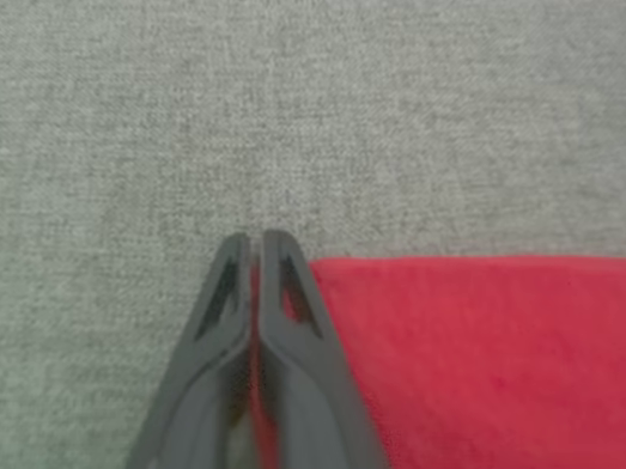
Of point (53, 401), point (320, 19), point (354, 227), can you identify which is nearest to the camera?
point (53, 401)

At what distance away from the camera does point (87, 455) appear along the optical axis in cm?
7.8

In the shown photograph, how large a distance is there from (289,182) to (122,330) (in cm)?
4.0

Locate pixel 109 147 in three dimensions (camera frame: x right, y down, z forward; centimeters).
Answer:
(-3.7, -1.6, 10.3)

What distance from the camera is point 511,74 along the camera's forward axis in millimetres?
121

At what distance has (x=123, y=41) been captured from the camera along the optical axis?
11.5 centimetres

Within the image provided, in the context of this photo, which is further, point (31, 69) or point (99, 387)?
point (31, 69)

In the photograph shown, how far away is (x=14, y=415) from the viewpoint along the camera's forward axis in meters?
0.079

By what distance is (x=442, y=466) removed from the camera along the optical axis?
0.276 ft

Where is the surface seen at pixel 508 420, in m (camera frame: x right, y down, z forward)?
(0.029, 0.028, 0.088)

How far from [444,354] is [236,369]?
34 mm

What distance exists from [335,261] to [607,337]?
44 millimetres

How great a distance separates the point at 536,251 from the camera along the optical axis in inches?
4.05

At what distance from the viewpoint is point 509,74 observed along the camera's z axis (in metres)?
0.121

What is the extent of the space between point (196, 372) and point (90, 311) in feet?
0.081

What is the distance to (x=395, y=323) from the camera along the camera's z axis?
0.094 meters

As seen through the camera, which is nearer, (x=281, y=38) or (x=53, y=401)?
(x=53, y=401)

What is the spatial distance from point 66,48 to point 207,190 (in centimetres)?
4.5

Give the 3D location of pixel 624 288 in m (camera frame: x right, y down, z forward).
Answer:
(0.051, 0.009, 0.099)

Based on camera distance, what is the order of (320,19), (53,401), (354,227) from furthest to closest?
(320,19), (354,227), (53,401)

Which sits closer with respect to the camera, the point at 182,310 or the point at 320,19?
the point at 182,310

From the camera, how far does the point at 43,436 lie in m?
0.078

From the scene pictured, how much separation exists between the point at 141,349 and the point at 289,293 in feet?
0.080
